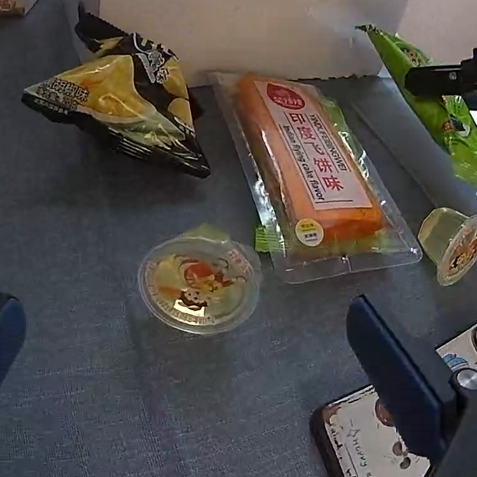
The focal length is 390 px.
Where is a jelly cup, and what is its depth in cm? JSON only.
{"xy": [199, 283], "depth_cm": 15.5}
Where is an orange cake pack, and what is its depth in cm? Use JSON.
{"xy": [307, 161], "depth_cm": 20.1}
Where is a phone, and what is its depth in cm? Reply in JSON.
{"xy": [366, 455], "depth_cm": 11.4}
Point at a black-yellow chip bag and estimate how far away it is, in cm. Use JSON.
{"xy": [126, 105], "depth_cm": 18.7}
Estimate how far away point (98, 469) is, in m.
0.11
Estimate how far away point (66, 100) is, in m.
0.18
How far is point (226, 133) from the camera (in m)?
0.25
